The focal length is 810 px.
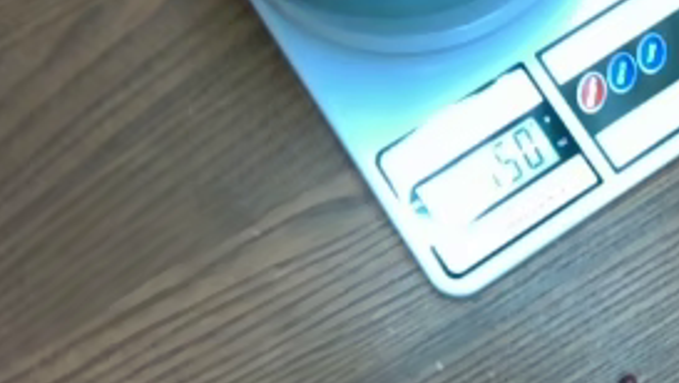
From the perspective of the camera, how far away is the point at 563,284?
30.1 centimetres

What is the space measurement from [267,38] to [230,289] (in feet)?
0.34

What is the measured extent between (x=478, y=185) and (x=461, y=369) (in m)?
0.07

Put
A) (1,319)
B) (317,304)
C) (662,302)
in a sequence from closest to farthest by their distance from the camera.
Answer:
(662,302) → (317,304) → (1,319)

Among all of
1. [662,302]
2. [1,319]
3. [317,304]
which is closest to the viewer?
[662,302]

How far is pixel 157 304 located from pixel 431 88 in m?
0.13

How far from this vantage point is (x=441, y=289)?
0.30 meters

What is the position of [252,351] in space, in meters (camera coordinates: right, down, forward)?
(-0.031, 0.060, 0.319)

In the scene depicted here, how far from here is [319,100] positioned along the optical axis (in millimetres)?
314

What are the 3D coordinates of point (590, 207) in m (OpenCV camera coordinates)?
(0.094, 0.006, 0.292)

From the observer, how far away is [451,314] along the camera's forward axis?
30.7 cm

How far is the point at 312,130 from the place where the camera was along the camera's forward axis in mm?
334

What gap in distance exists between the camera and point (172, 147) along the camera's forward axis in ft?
1.13

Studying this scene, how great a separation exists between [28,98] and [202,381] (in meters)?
0.14

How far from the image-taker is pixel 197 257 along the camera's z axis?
33.1 centimetres

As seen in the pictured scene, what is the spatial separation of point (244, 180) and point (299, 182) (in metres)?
0.02

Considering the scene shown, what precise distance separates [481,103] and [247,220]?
4.03 inches

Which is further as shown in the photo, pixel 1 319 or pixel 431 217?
pixel 1 319

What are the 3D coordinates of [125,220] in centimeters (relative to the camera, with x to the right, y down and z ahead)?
(-8.1, 1.1, 34.1)

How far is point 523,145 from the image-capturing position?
0.30 m

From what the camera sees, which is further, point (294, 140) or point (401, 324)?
point (294, 140)

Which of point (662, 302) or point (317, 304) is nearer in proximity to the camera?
point (662, 302)

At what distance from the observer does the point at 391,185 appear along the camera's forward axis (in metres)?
0.30
